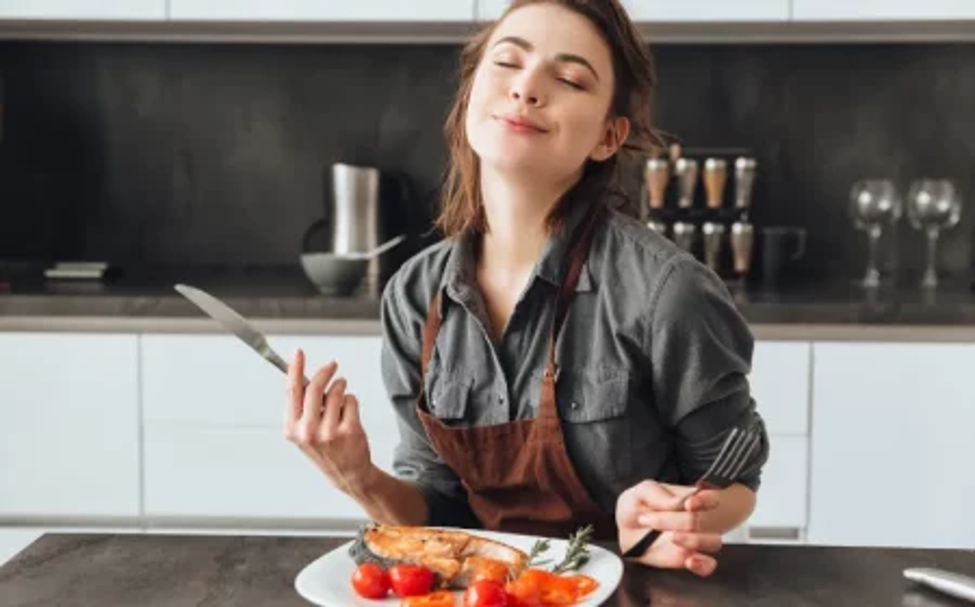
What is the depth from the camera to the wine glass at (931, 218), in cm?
285.4
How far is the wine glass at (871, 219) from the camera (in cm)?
285.0
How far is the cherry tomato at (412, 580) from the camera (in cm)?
106.8
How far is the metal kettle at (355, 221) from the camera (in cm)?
285.9
